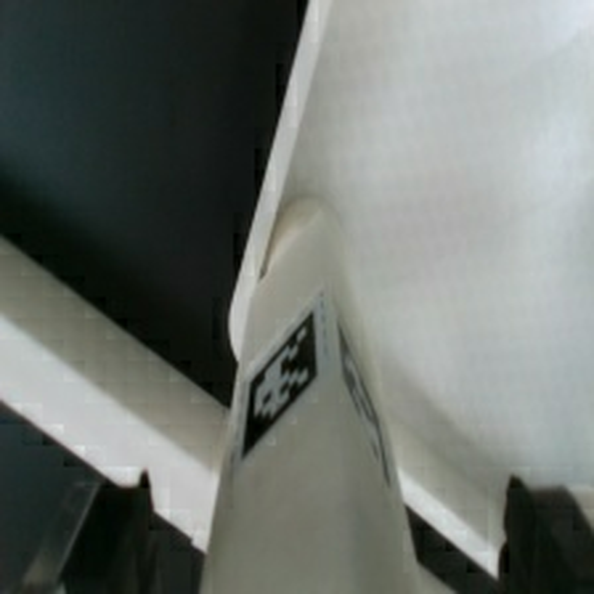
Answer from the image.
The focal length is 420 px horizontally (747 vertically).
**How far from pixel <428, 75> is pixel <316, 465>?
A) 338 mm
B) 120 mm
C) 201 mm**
B

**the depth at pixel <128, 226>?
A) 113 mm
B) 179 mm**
B

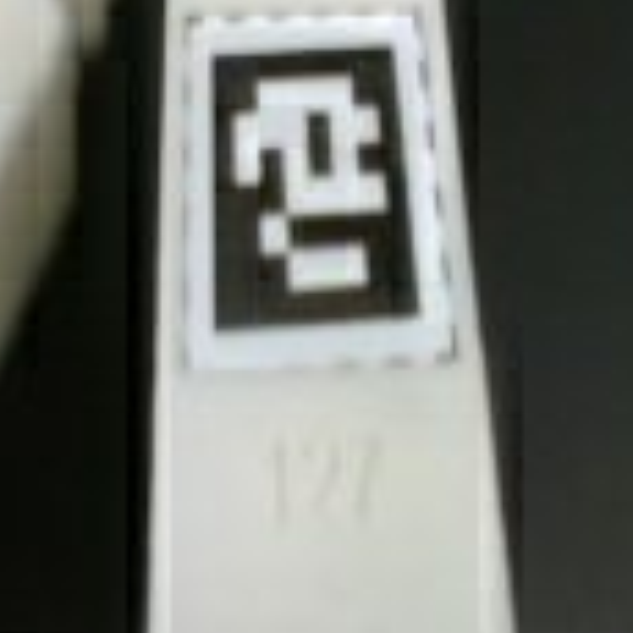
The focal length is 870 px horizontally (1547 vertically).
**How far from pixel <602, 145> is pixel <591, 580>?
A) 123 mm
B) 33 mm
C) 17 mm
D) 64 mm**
D

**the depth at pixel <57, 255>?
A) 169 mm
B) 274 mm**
A

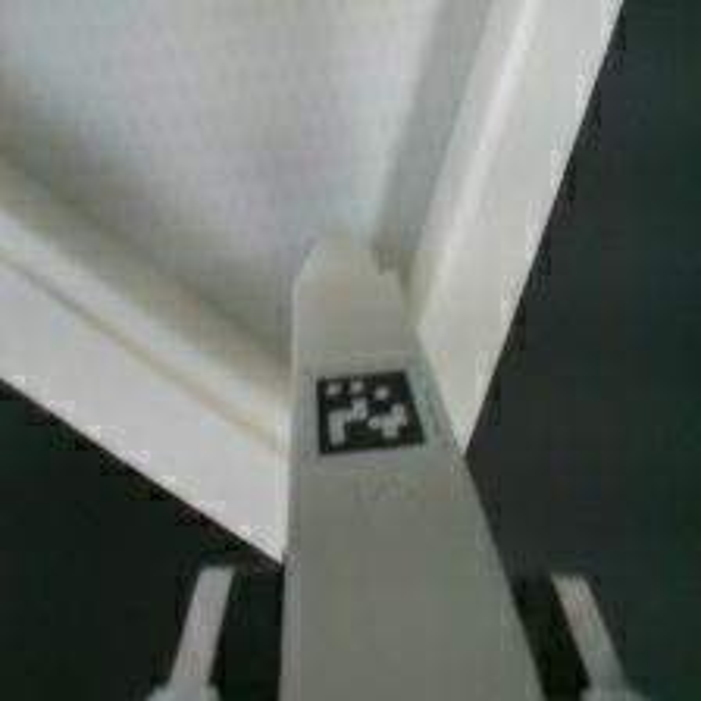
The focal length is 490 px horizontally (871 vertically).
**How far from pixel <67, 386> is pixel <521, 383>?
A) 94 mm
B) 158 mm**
B

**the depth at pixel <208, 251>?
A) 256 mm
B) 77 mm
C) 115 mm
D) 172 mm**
D

